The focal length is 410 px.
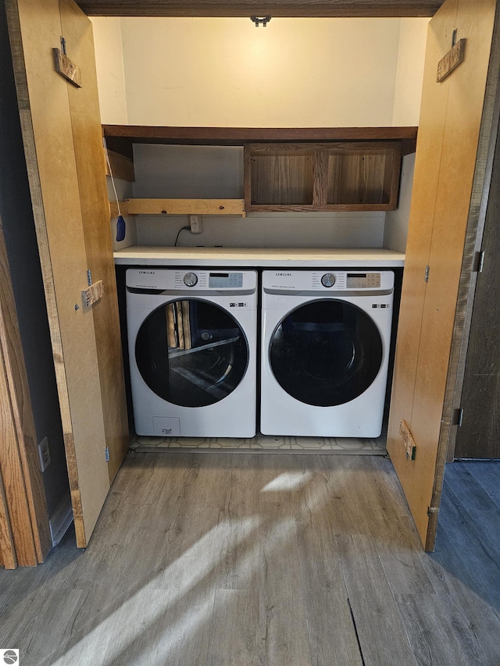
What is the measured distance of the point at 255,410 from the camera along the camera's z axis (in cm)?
216

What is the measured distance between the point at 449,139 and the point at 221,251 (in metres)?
1.26

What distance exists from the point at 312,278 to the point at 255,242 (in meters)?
0.83

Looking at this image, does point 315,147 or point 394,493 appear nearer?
point 394,493

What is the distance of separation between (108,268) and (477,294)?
5.33 feet

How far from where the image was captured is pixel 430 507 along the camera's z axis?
145cm

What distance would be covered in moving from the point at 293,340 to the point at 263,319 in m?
0.18

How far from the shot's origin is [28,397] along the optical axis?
4.35ft

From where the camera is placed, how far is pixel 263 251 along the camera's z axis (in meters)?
2.28

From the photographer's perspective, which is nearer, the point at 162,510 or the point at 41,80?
the point at 41,80

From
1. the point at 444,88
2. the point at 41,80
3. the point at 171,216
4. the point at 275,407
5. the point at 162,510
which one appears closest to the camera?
the point at 41,80

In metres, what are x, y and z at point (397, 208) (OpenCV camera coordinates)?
(0.84, -0.71, 2.35)

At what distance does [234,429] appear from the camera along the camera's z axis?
2143mm

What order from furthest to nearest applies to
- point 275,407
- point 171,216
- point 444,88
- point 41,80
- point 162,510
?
point 171,216 → point 275,407 → point 162,510 → point 444,88 → point 41,80

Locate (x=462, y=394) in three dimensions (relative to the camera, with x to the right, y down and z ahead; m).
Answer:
(1.00, 0.29, 1.92)

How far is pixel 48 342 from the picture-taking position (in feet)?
4.92

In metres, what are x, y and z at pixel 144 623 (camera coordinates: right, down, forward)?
(-0.32, 0.88, 1.24)

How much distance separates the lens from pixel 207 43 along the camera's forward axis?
2.33 m

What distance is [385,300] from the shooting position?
1935 millimetres

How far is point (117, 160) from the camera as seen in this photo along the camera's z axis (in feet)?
7.23

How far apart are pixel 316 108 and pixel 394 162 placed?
0.57 metres

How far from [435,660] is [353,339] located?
4.05ft

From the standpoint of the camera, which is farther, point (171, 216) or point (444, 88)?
point (171, 216)
